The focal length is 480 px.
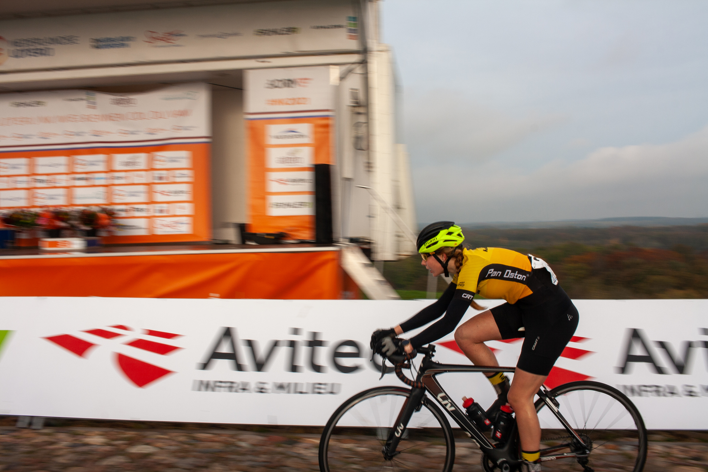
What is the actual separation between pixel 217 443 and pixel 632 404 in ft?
9.19

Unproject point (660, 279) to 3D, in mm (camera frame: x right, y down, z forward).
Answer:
(4205, 592, 6629)

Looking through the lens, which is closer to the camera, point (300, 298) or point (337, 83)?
point (300, 298)

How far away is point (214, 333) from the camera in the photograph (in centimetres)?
384

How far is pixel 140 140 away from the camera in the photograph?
7492 mm

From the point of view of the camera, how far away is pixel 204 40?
6.85 metres

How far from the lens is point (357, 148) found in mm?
6715

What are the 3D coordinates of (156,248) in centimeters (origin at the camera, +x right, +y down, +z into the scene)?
(-262, 17, 642)

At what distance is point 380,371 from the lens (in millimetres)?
3715

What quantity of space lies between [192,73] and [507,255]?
5.90 m

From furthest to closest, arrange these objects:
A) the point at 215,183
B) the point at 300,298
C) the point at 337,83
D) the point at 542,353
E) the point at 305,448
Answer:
the point at 215,183
the point at 337,83
the point at 300,298
the point at 305,448
the point at 542,353

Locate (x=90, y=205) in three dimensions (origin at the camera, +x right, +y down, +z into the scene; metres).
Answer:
(-4.08, -0.47, 7.49)

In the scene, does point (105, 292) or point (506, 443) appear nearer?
point (506, 443)

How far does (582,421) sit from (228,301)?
2615mm

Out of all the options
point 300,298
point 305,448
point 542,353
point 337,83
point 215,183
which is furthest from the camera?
point 215,183

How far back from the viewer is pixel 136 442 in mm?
3617

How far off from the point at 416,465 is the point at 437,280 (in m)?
3.76

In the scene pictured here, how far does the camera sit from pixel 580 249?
7.29 metres

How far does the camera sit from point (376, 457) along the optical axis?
9.09 ft

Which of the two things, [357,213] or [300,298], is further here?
[357,213]

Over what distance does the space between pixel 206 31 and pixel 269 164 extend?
2104mm

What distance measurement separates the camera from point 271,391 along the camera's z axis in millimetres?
3740

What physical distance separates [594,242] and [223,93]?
6.29 metres
